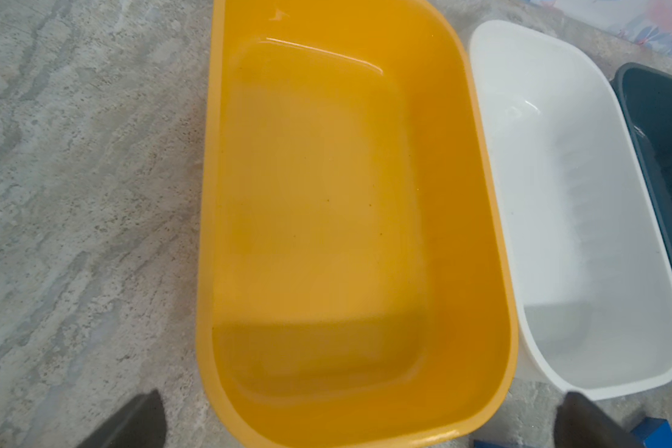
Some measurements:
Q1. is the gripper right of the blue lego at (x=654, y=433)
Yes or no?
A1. No

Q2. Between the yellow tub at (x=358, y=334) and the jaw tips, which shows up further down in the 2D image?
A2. The jaw tips

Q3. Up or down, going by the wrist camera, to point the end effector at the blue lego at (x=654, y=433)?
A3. Down

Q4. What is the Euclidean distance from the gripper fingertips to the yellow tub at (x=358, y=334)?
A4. 15.5 centimeters

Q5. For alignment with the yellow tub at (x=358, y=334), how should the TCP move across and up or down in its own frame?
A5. 0.2 centimeters right / 10.0 centimeters down

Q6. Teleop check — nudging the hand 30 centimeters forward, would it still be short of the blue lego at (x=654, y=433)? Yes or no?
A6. No

